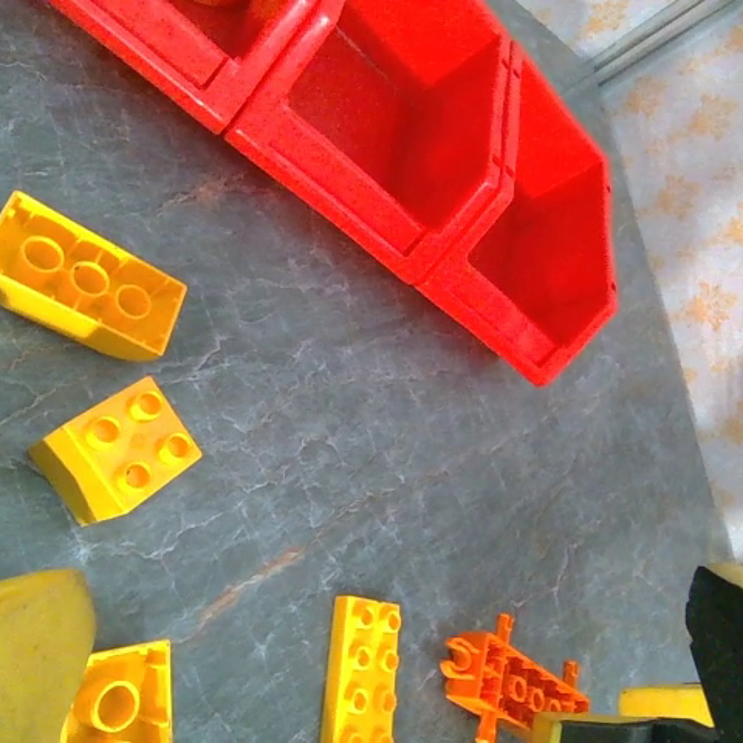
Operator: As viewed from the wrist camera, by how much is the upside-down orange ladder-like lego at 510,681 above or below the gripper's line?
Robot: Down 20.1 cm.
